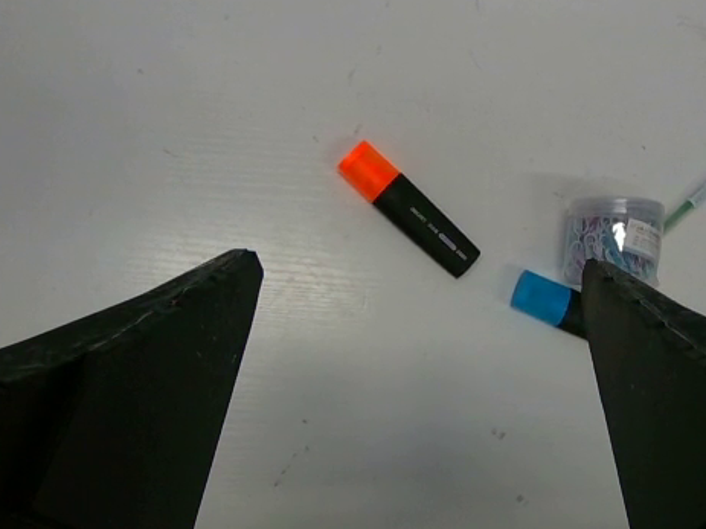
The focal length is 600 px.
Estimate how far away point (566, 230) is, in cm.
39.9
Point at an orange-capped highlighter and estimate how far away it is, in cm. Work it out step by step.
Position in the image: (377, 180)
Edges: (350, 154), (471, 266)
Size in the image = sqrt((471 - 350)**2 + (266 - 154)**2) = 165 px
Physical size ~ 10.2 cm
Distance from the camera = focal length * physical size / size in the image = 600 * 10.2 / 165 = 37.1 cm
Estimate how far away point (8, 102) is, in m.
0.353
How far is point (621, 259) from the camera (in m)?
0.357
